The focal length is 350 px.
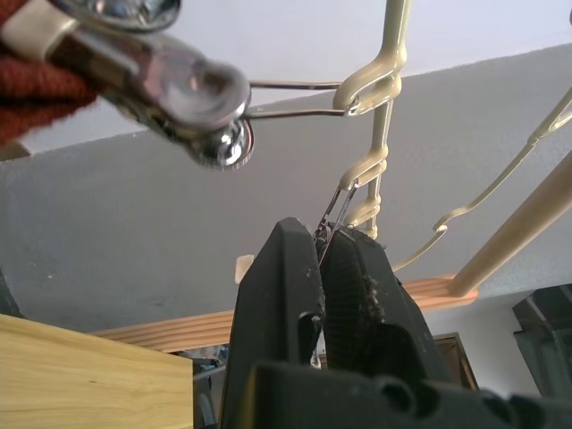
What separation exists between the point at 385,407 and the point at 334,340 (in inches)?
0.94

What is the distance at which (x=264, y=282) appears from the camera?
0.235 feet

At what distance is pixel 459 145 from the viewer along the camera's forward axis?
74.5cm

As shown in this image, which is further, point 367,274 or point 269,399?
point 367,274

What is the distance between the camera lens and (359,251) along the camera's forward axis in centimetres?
7.7

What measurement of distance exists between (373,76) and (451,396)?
2.72 inches

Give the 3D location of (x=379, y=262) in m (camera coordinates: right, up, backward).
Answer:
(0.020, -0.011, -0.077)

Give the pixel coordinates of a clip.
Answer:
(332,215)

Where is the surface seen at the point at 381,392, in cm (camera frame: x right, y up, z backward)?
(1.3, -2.5, -4.9)

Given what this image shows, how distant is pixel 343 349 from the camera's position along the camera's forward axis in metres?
0.07

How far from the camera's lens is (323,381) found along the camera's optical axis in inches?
1.93

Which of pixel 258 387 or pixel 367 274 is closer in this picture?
pixel 258 387

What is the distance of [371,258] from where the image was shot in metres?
0.08

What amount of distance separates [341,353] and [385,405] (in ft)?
0.07

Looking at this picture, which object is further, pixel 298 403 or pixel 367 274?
pixel 367 274

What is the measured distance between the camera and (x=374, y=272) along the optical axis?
0.07m

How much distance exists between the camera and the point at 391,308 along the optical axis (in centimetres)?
6.6
